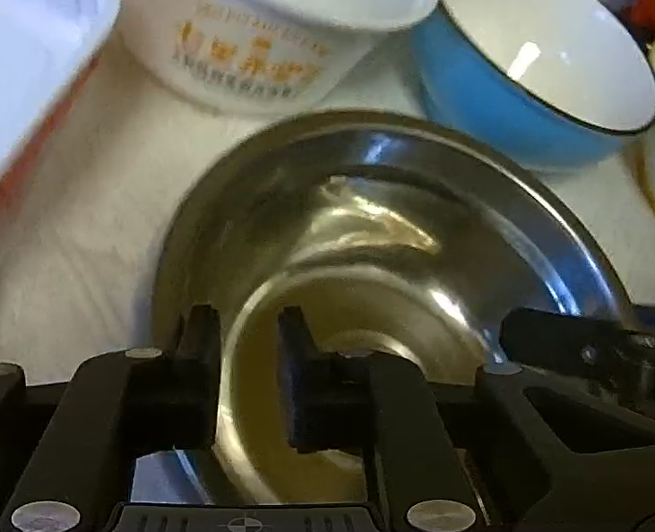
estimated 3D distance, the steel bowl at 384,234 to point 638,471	7.3 in.
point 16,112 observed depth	8.5 in.
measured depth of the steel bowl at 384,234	10.0 in.
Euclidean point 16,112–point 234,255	3.7 in.
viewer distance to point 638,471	2.8 in.
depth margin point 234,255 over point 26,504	6.3 in.
